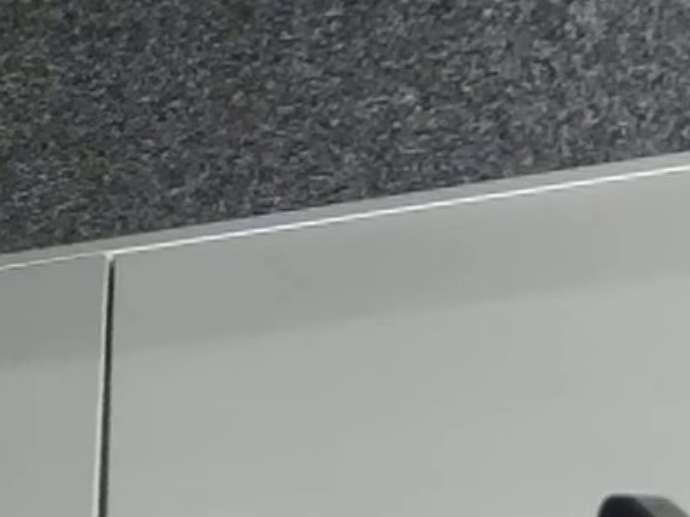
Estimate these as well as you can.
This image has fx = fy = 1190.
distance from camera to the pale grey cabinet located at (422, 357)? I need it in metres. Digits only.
0.930
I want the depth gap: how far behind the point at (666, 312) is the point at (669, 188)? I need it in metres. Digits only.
0.251
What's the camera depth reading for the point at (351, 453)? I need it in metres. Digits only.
0.800
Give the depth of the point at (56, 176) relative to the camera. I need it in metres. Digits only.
1.202
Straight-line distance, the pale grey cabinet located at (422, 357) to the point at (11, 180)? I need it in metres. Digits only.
0.495
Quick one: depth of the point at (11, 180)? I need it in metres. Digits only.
1.192
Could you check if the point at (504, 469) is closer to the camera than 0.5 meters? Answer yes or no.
no
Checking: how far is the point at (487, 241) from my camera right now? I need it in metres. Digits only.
1.140
